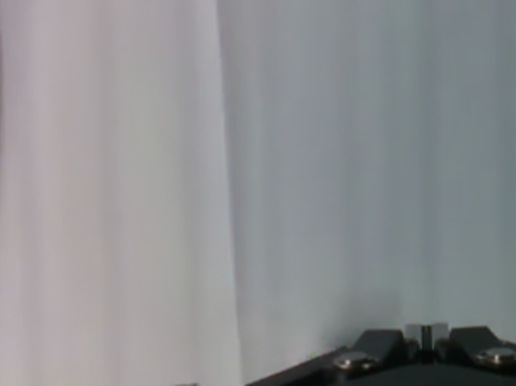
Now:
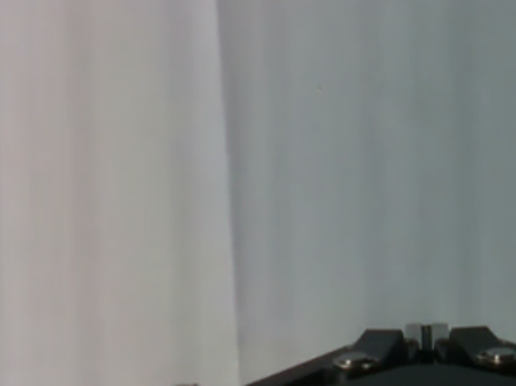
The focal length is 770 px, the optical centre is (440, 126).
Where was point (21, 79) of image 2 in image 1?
[55, 82]
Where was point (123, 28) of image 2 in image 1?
[140, 40]
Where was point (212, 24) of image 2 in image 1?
[215, 37]
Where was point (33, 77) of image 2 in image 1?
[65, 81]
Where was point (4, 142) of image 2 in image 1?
[41, 135]
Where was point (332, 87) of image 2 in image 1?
[316, 92]
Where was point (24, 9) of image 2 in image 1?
[58, 23]
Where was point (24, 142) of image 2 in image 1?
[58, 135]
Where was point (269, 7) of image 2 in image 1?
[263, 23]
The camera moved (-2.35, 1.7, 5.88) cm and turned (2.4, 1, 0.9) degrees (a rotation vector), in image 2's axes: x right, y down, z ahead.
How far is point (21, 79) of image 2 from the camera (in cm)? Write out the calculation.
Match in image 1: (55, 82)
Lens distortion: small
With the camera's turn undone = (55, 82) rotated by (-2.4, -1, -0.9) degrees = (38, 120)
Disparity in y = 120 - 79 = 41 px
Pixels from centre = 120 - 126 = -6 px
Depth = (focal length × move down - pixels from centre × move ahead) / disparity = (770 × 1.7 - (-6) × 5.88) / 41 = (1309 - (-35.28)) / 41 = 1344.28 / 41 = 32.8 cm
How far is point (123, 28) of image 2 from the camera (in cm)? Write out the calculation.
Match in image 1: (140, 40)
Lens distortion: small
With the camera's turn undone = (140, 40) rotated by (-2.4, -1, -0.9) degrees = (124, 77)
Disparity in y = 77 - 28 = 49 px
Pixels from centre = 77 - 126 = -49 px
Depth = (focal length × move down - pixels from centre × move ahead) / disparity = (770 × 1.7 - (-49) × 5.88) / 49 = (1309 - (-288.12)) / 49 = 1597.12 / 49 = 32.6 cm
